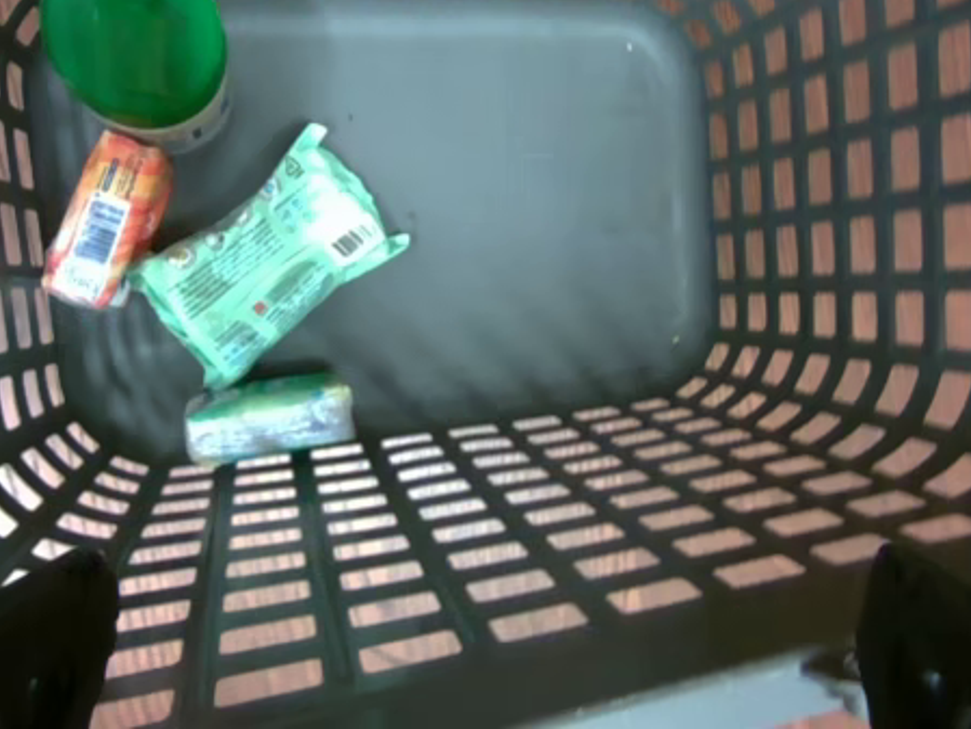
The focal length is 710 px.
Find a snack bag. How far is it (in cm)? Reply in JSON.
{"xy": [113, 213], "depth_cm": 29.7}
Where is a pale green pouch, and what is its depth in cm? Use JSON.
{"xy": [238, 282], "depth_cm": 33.8}
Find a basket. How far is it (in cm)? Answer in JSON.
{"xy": [738, 349], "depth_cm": 40.0}
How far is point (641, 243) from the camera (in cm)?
42.0
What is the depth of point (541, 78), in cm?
39.7
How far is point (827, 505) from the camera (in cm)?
25.5
